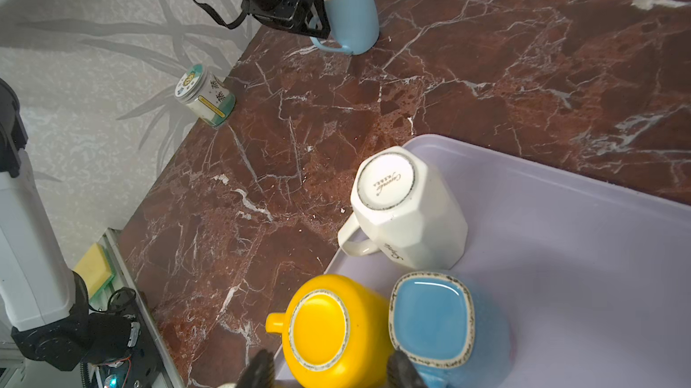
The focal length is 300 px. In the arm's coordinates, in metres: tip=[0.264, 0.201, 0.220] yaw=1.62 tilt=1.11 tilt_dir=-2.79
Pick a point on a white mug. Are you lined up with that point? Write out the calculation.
White mug: at (409, 216)
Where the gripper would land if lowered vertically: (451, 380)
Gap right in the image ≈ 0.011 m (as if seen from straight overhead; perspective puts the point's pixel left of the landing spot)
Gap up in the image ≈ 0.091 m
Image right, in the arm's axes = (cos(yaw), sin(yaw)) = (cos(1.62), sin(1.62)) = (-0.049, 0.999)
Image up, in the arm's axes = (-sin(yaw), cos(yaw)) = (-0.999, -0.049)
Move = gap right × image right + gap up × image up = 0.011 × (-0.049, 0.999) + 0.091 × (-0.999, -0.049) = (-0.091, 0.007) m
New position = tip + move = (0.264, 0.201) + (-0.091, 0.007) = (0.173, 0.208) m
Distance to move = √((-0.091)² + 0.007²) = 0.091 m
Lined up (within 0.02 m)? 0.091 ≥ 0.02, so no
